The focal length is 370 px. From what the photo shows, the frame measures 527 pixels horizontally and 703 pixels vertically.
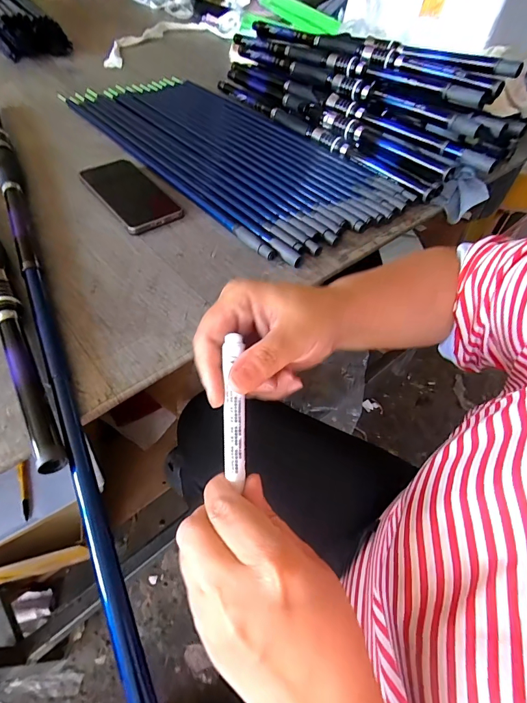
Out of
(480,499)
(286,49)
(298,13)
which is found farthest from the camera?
(298,13)

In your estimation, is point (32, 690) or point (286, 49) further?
point (32, 690)

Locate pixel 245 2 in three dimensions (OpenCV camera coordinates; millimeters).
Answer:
(-53, -1031, 1089)

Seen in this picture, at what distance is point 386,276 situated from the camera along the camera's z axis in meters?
0.308

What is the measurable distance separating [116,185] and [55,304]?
21.1 centimetres

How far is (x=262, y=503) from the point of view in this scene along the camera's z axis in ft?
0.664

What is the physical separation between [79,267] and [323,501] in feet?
1.295

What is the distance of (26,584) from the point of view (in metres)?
0.762

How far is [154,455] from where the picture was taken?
0.941 m

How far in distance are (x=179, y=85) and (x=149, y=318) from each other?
63.8 centimetres

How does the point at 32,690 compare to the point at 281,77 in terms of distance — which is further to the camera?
the point at 32,690

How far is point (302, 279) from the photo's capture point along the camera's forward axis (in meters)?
0.410

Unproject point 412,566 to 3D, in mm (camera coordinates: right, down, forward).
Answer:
(94, 135, 228)

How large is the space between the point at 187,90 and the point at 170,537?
3.034 ft

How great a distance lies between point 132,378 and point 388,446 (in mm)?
1048

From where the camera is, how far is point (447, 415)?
124.7 cm

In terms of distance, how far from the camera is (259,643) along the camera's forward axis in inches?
6.10

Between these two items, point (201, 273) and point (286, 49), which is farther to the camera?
point (286, 49)

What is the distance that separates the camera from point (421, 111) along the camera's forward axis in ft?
1.724

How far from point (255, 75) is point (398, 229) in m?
0.507

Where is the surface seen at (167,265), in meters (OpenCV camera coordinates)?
(-0.109, -0.097, 0.418)

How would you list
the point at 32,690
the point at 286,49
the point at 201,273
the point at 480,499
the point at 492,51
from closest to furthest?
the point at 480,499
the point at 201,273
the point at 492,51
the point at 286,49
the point at 32,690

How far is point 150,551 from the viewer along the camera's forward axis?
0.781 meters
